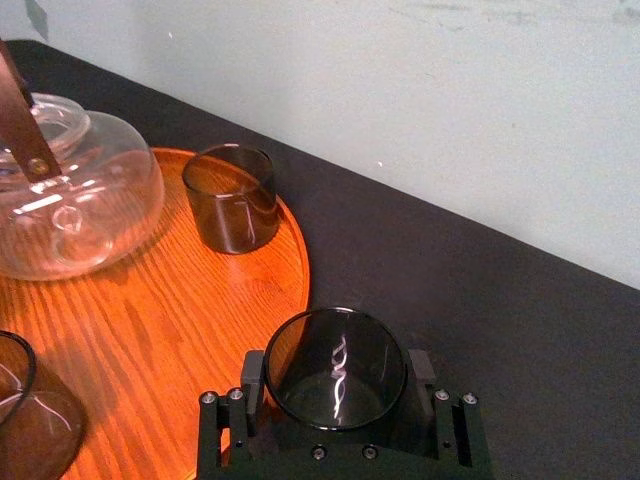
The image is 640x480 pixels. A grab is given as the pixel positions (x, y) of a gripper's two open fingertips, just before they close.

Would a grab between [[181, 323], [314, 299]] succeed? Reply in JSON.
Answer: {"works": false, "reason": "off_balance"}

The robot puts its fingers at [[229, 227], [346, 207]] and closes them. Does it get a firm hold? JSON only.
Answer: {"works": false, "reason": "finger_hits_object"}

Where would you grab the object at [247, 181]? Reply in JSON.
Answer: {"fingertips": [[189, 232], [280, 181]]}

